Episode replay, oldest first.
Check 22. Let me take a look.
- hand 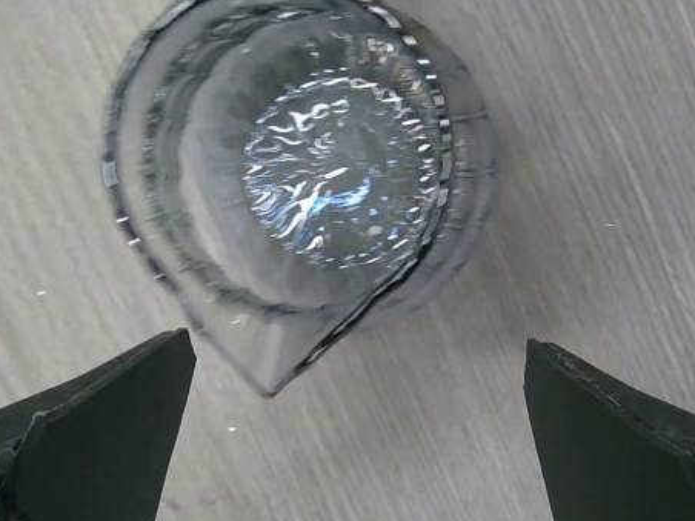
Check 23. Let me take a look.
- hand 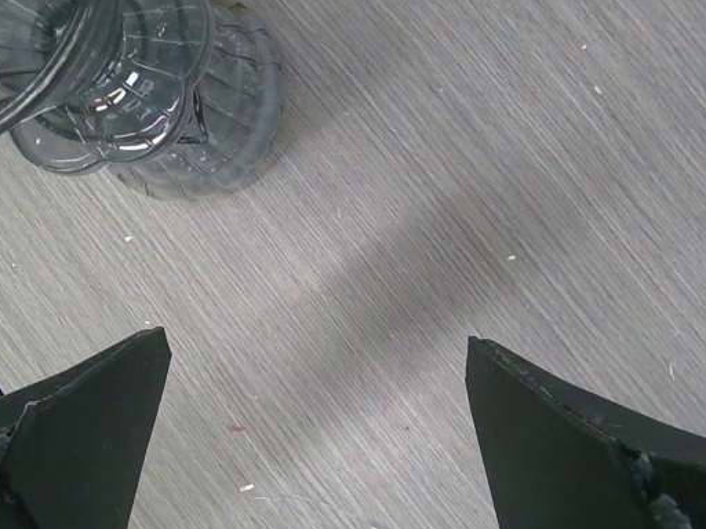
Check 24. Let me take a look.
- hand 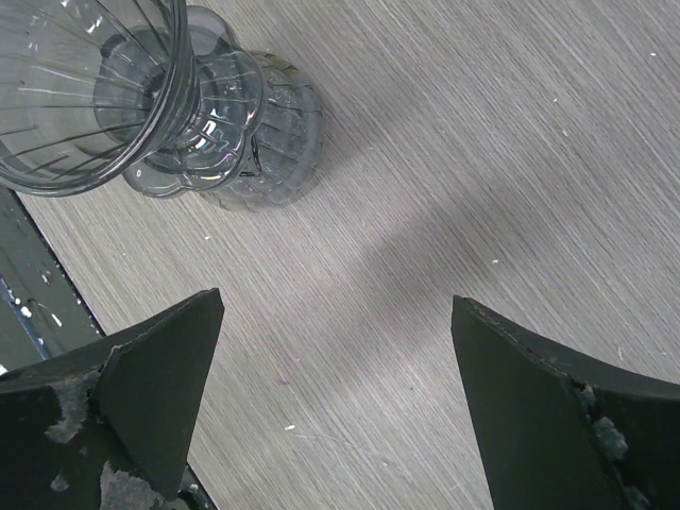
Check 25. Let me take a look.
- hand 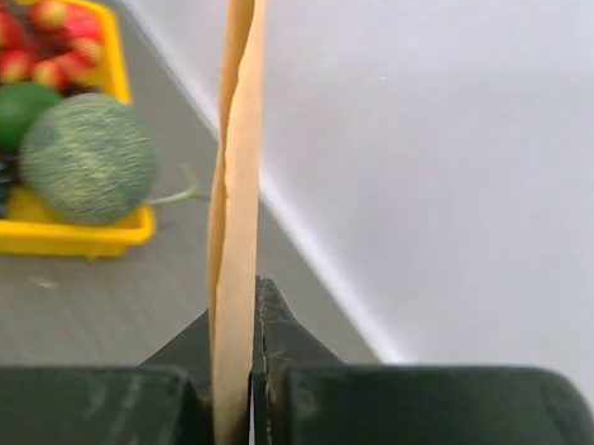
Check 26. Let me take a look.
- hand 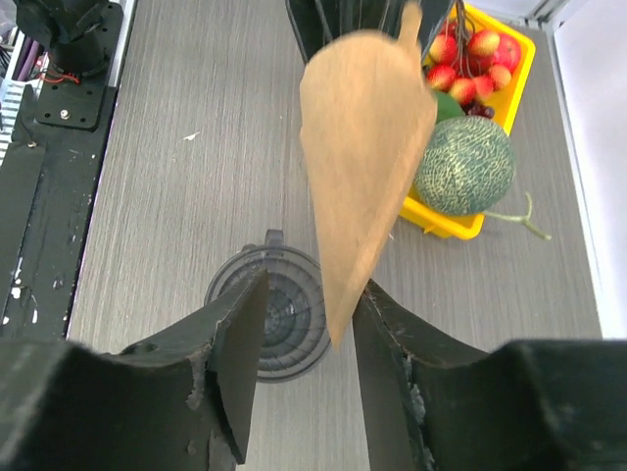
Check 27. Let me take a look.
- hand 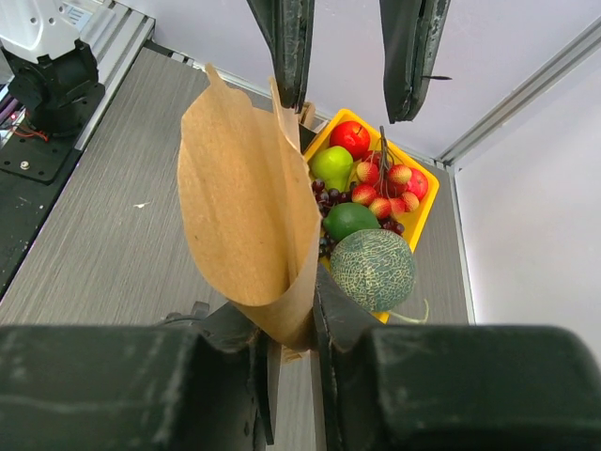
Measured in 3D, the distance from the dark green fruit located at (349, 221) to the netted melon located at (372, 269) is 11.0cm.
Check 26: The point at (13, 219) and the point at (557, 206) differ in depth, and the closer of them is the point at (13, 219).
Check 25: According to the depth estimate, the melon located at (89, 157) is 39.3cm from the camera.
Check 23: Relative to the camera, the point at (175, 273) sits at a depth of 30.2cm.
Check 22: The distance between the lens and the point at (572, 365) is 12.1cm.
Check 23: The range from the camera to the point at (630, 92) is 27.0cm.
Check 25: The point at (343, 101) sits 62.3cm from the camera.
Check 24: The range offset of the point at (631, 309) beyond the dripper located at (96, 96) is 6.4cm.
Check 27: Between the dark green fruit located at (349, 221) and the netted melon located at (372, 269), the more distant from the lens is the dark green fruit.
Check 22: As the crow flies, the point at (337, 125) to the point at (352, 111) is 0.7cm.
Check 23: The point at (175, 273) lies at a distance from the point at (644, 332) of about 24.9cm.
